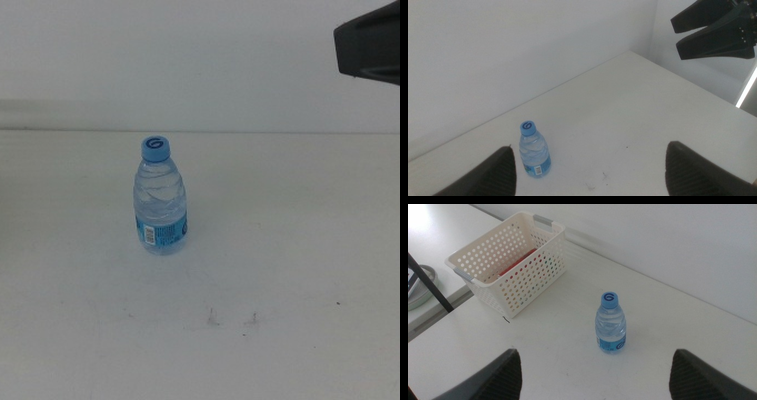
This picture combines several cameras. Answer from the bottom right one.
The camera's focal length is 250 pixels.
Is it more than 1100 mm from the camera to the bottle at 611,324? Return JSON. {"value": false}
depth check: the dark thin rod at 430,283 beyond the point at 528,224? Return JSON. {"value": false}
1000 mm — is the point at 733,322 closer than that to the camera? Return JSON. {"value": true}
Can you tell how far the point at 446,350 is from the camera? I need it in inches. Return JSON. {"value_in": 23.8}
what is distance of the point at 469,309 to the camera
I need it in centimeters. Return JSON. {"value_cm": 68.5}
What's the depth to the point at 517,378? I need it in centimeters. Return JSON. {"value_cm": 11.3}
